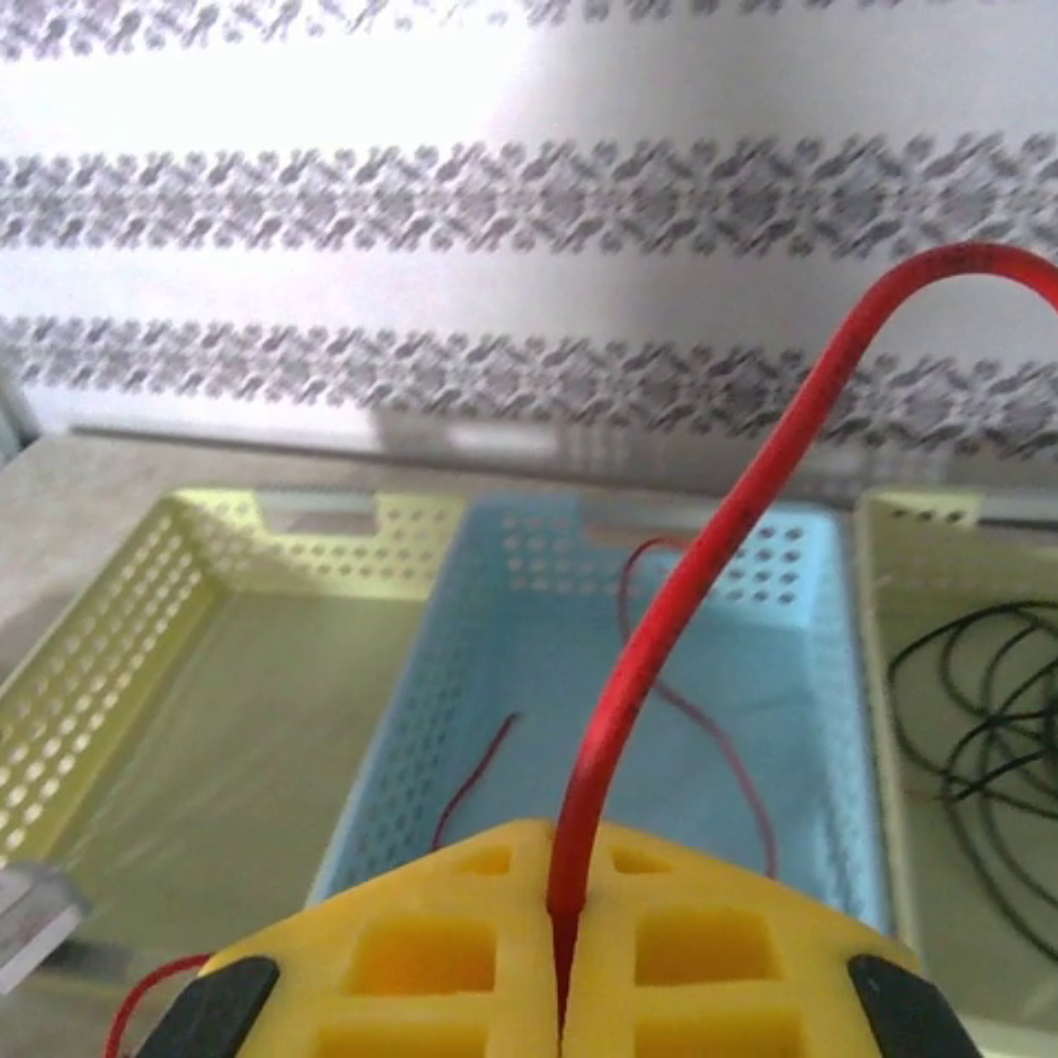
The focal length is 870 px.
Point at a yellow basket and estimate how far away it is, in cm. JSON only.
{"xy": [170, 750], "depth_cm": 49.7}
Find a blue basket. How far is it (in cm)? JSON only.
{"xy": [516, 638], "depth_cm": 53.1}
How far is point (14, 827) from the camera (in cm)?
43.6
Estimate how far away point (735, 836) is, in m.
0.42
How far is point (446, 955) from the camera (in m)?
0.07
